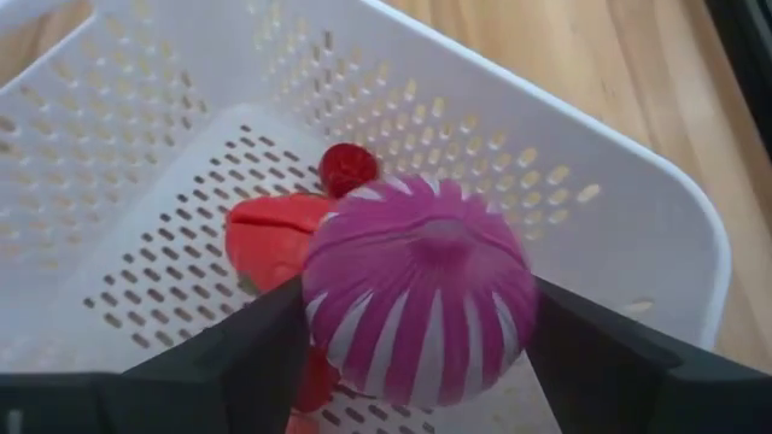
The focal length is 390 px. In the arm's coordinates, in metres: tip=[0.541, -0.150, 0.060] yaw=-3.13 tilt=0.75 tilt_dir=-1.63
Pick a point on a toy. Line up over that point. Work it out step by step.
Toy: at (422, 295)
Spot straight below the gripper: (420, 286)
Error right in the image ≈ -0.005 m
Error up in the image ≈ -0.009 m
Image right, in the arm's axes = (cos(yaw), sin(yaw)) = (cos(-3.13), sin(-3.13)) = (-1.000, -0.012)
Image up, in the arm's axes = (-sin(yaw), cos(yaw)) = (0.012, -1.000)
Move = error right × image right + error up × image up = -0.005 × (-1.000, -0.012) + (-0.009) × (0.012, -1.000) = (0.005, 0.009) m
Target = tip + move = (0.541, -0.150) + (0.005, 0.009) = (0.546, -0.141) m
Distance to move = √(0.005² + 0.009²) = 0.010 m
Lined up already (within 0.02 m)? 0.010 < 0.02, so yes
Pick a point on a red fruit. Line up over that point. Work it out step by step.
Red fruit: at (350, 164)
Spot straight below the gripper: (420, 286)
Error right in the image ≈ -0.022 m
Error up in the image ≈ 0.061 m
Image right, in the arm's axes = (cos(yaw), sin(yaw)) = (cos(-3.13), sin(-3.13)) = (-1.000, -0.012)
Image up, in the arm's axes = (-sin(yaw), cos(yaw)) = (0.012, -1.000)
Move = error right × image right + error up × image up = -0.022 × (-1.000, -0.012) + 0.061 × (0.012, -1.000) = (0.023, -0.061) m
Target = tip + move = (0.541, -0.150) + (0.023, -0.061) = (0.564, -0.211) m
Distance to move = √(0.023² + (-0.061)²) = 0.065 m
Lined up already (within 0.02 m)? 0.065 ≥ 0.02, so no
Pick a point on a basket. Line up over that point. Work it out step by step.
Basket: at (175, 115)
Spot straight below the gripper: (420, 286)
Error right in the image ≈ -0.096 m
Error up in the image ≈ 0.080 m
Image right, in the arm's axes = (cos(yaw), sin(yaw)) = (cos(-3.13), sin(-3.13)) = (-1.000, -0.012)
Image up, in the arm's axes = (-sin(yaw), cos(yaw)) = (0.012, -1.000)
Move = error right × image right + error up × image up = -0.096 × (-1.000, -0.012) + 0.080 × (0.012, -1.000) = (0.097, -0.079) m
Target = tip + move = (0.541, -0.150) + (0.097, -0.079) = (0.638, -0.229) m
Distance to move = √(0.097² + (-0.079)²) = 0.125 m
Lined up already (within 0.02 m)? 0.125 ≥ 0.02, so no
